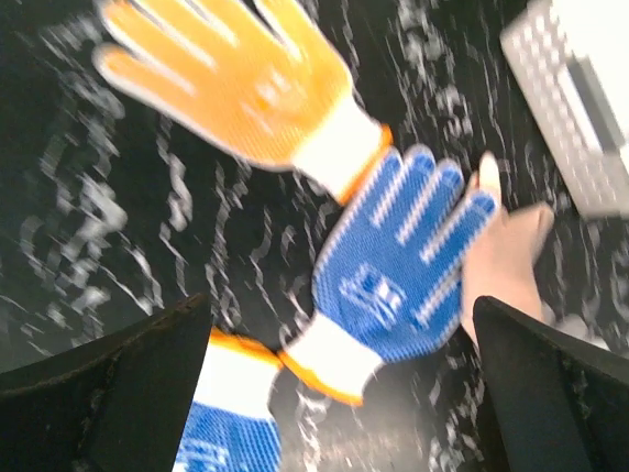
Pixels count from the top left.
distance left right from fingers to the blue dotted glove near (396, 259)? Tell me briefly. Probably 0.044 m to the right.
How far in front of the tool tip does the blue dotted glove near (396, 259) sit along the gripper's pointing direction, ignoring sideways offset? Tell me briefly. Around 0.145 m to go.
